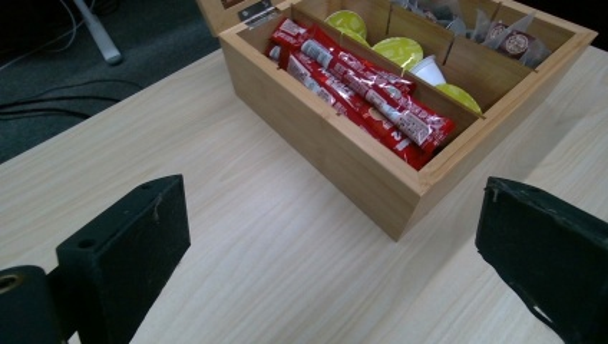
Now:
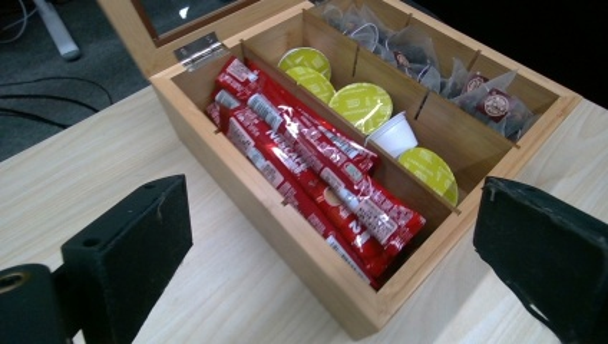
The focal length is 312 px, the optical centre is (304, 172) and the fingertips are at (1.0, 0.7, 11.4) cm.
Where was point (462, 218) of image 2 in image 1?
[487, 122]
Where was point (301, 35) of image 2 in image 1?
[340, 2]
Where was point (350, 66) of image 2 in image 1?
[384, 25]
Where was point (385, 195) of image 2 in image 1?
[421, 107]
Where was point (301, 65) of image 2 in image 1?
[341, 26]
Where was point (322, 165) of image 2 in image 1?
[367, 88]
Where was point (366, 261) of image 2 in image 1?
[406, 160]
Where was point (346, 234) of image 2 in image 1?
[388, 141]
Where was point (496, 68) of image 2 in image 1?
[516, 15]
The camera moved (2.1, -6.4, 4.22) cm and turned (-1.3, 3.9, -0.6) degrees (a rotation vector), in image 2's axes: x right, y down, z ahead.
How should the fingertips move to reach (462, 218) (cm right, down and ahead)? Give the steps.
Match in image 1: (487, 122)
Lens distortion: small
Without the rotation = (487, 122) rotated by (1.3, -3.9, 0.6) degrees = (461, 118)
Disparity in y = 118 − 218 = -100 px
Pixels from centre = 118 − 172 = -54 px
Depth = (focal length × move down − pixels from centre × move ahead) / disparity = (312 × (-6.4) − (-54) × 4.22) / (-100) = (-1996.8 − (-227.88)) / (-100) = -1768.92 / (-100) = 17.7 cm
Right of the camera = (x − centre x) × depth / focal length = (462 − 304) × 17.7 / 312 = 9.0 cm
Down from the camera = (y − centre y) × depth / focal length = (218 − 172) × 17.7 / 312 = 2.6 cm
Offset = (right, down, depth) − fingertips = (9.0, 2.6, 17.7) − (1.0, 0.7, 11.4) = (8.0, 1.9, 6.3) cm
Between the fingers? no
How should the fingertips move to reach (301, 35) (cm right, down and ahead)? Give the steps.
Match in image 1: (340, 2)
Lens distortion: small
Without the rotation = (340, 2) rotated by (1.3, -3.9, 0.6) degrees = (321, -6)
Disparity in y = -6 − 35 = -41 px
Pixels from centre = -6 − 172 = -178 px
Depth = (focal length × move down − pixels from centre × move ahead) / disparity = (312 × (-6.4) − (-178) × 4.22) / (-41) = (-1996.8 − (-751.16)) / (-41) = -1245.64 / (-41) = 30.4 cm
Right of the camera = (x − centre x) × depth / focal length = (301 − 304) × 30.4 / 312 = -0.3 cm
Down from the camera = (y − centre y) × depth / focal length = (35 − 172) × 30.4 / 312 = -13.3 cm
Offset = (right, down, depth) − fingertips = (-0.3, -13.3, 30.4) − (1.0, 0.7, 11.4) = (-1.3, -14.0, 19.0) cm
Between the fingers? no
